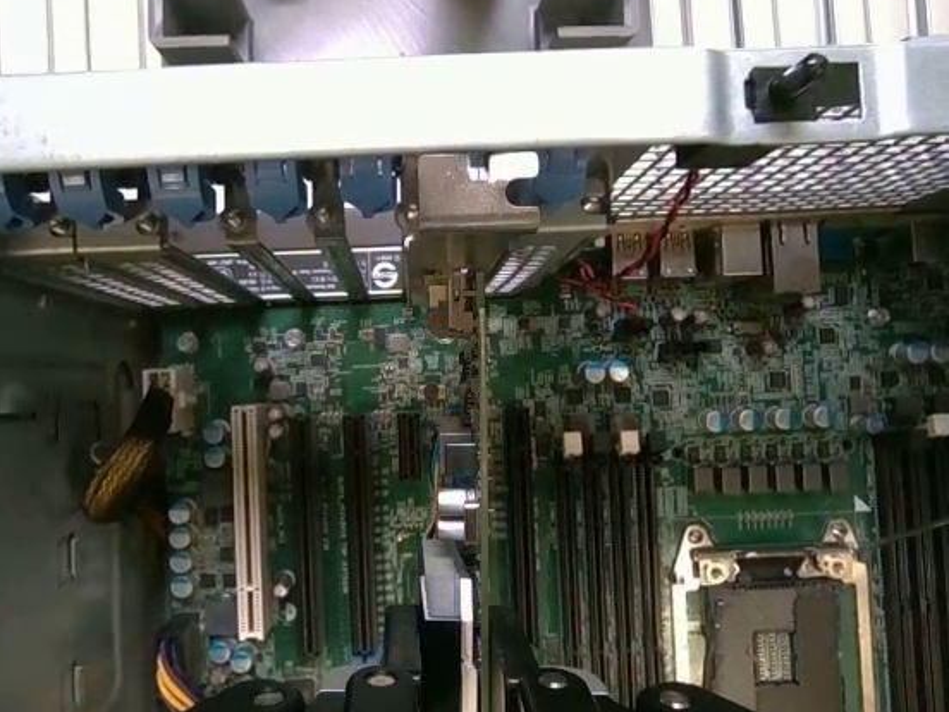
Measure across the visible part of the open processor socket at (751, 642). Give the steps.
Physical size ≈ 7.7 cm
Opposite edges: (675, 644), (872, 640)
Apparent size = √((872 − 675)² + (644 − 640)²) = 197 px
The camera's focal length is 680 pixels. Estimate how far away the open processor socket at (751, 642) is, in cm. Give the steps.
Depth = focal length × physical size ÷ apparent size = 680 × 7.7 ÷ 197 = 26.6 cm
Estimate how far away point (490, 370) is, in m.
0.264
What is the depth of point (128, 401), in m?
0.250
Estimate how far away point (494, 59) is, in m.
0.114
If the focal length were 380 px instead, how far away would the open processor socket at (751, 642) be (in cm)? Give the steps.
Depth = focal length × physical size ÷ apparent size = 380 × 7.7 ÷ 197 = 14.9 cm
